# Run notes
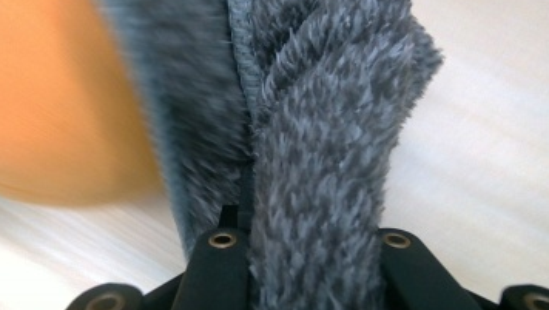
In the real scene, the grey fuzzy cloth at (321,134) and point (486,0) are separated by 0.177m, point to point.
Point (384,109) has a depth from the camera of 0.075m.
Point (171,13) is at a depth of 0.091m.
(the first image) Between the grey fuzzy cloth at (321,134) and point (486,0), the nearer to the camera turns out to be the grey fuzzy cloth at (321,134).
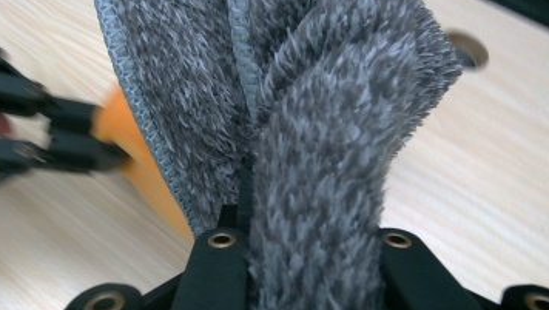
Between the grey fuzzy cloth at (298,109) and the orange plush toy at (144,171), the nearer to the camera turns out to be the grey fuzzy cloth.
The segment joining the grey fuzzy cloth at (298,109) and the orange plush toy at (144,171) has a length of 0.121m.
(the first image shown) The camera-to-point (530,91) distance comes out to 0.176m.
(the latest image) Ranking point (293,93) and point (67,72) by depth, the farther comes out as point (67,72).
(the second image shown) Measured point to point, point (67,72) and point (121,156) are 0.145m apart.
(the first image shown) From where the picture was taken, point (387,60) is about 0.077m away.
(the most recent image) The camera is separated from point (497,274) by 0.227m.
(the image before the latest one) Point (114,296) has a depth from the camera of 0.061m.
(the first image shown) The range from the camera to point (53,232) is 0.146m.
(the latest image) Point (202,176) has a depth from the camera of 0.105m.
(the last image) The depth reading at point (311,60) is 0.082m.
